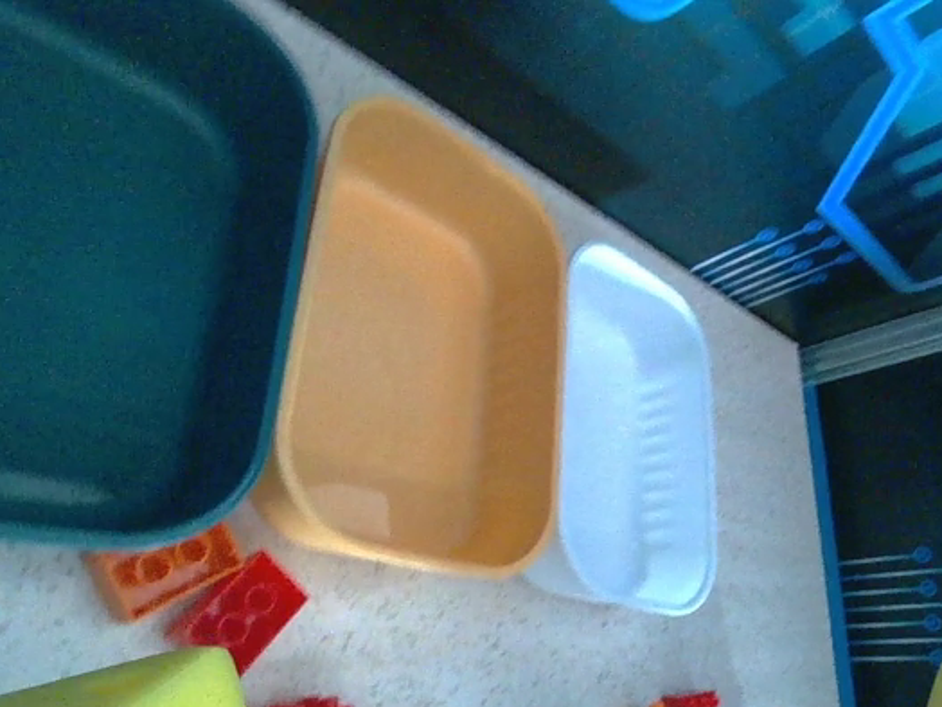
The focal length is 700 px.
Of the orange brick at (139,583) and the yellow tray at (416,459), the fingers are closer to the orange brick.
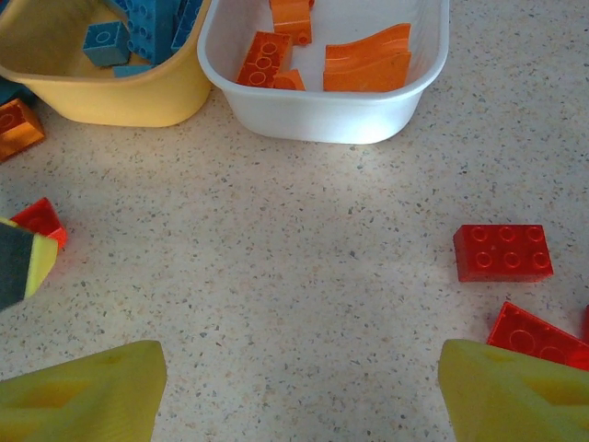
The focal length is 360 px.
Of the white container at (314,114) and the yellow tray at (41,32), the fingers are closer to the white container.
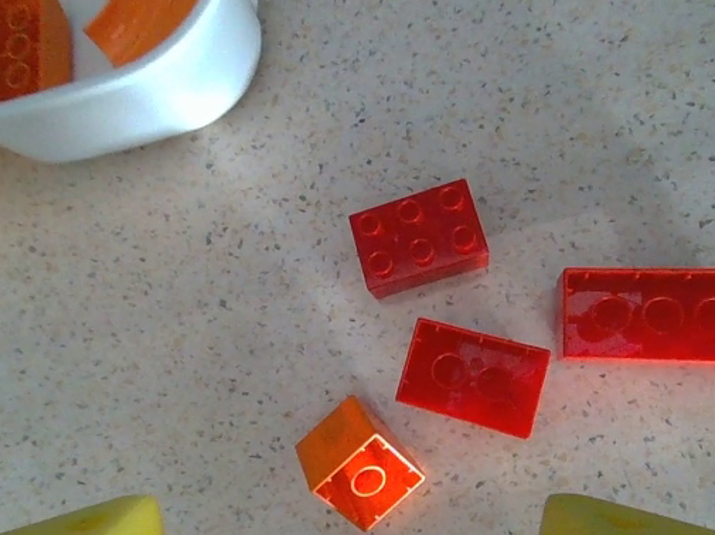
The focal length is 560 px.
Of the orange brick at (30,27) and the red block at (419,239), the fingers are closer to the red block.
